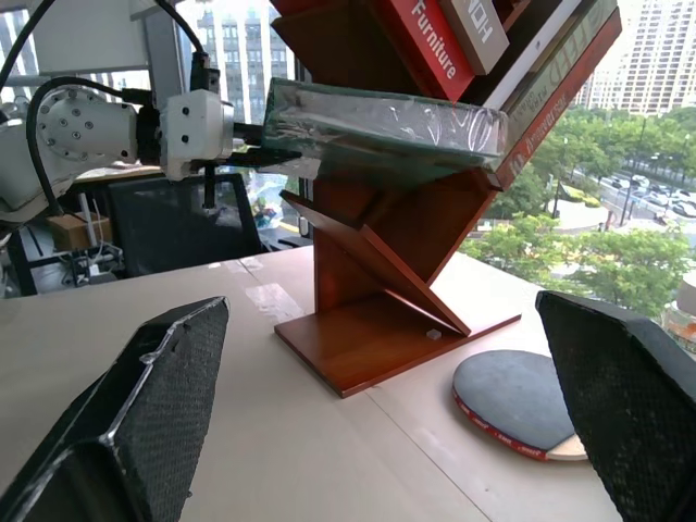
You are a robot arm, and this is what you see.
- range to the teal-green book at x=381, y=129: 29.1 cm.
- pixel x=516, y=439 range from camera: 36.2 cm.
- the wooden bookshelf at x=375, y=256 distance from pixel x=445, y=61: 20.0 cm.
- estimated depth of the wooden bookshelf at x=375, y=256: 46.1 cm.
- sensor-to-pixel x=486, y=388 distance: 42.8 cm.
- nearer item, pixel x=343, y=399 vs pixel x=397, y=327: Pixel x=343, y=399.
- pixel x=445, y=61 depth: 34.9 cm.
